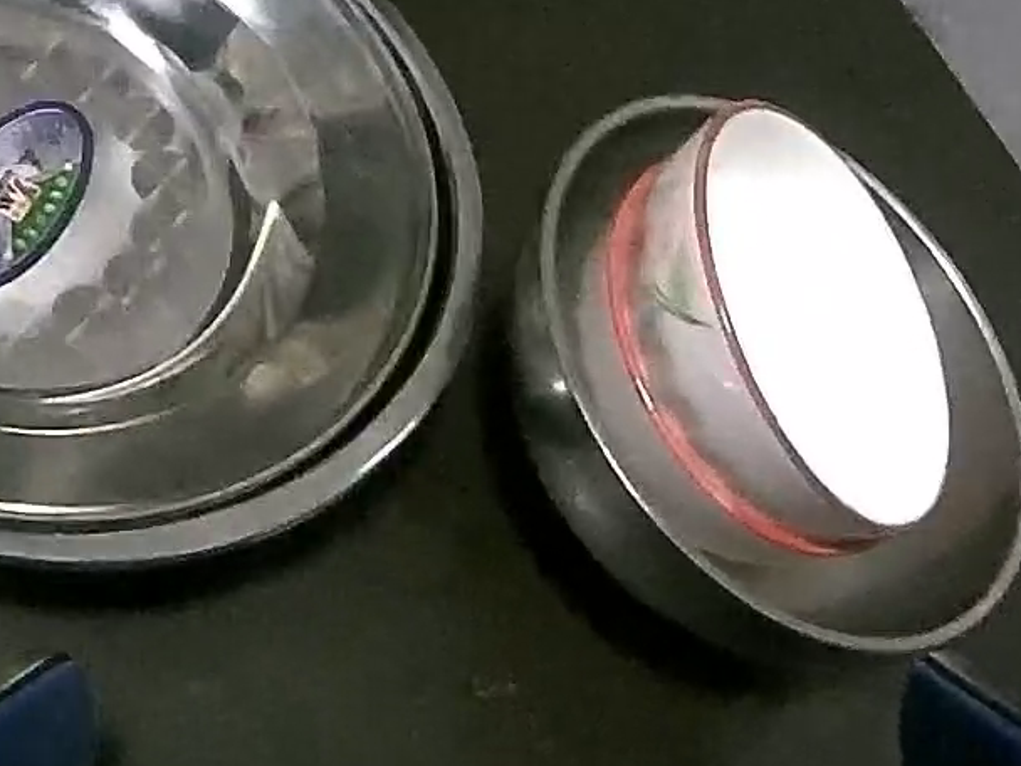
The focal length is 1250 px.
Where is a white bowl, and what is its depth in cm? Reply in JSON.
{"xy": [748, 353], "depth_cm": 20.7}
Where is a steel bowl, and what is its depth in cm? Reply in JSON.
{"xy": [39, 187], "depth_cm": 22.9}
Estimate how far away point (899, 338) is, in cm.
25.6
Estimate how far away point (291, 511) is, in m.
0.20
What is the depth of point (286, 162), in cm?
25.0
